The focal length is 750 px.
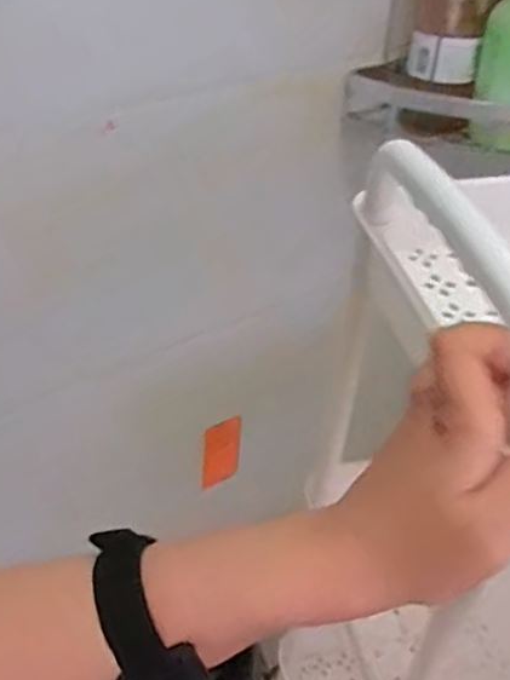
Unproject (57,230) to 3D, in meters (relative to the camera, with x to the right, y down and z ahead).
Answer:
(-0.207, -0.115, 0.760)

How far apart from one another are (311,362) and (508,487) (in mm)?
715

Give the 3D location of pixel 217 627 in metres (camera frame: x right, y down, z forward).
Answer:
(-0.017, 0.117, 0.319)

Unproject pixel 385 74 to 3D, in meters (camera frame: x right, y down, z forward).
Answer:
(0.146, -0.304, 0.848)

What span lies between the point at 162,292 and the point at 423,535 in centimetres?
60.6

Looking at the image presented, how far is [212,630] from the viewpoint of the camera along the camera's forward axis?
31.9cm

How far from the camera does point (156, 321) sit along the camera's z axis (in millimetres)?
881

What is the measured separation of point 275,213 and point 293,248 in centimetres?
5.4

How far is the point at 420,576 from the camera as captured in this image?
0.31 m

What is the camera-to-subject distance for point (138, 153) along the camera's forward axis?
75.2 cm

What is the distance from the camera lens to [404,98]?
800mm

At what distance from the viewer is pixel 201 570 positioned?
329mm

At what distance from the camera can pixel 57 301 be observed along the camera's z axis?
818 mm

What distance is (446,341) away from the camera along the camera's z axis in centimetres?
30.9

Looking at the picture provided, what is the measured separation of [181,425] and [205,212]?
0.991 feet

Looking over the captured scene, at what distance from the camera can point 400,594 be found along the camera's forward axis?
312 mm
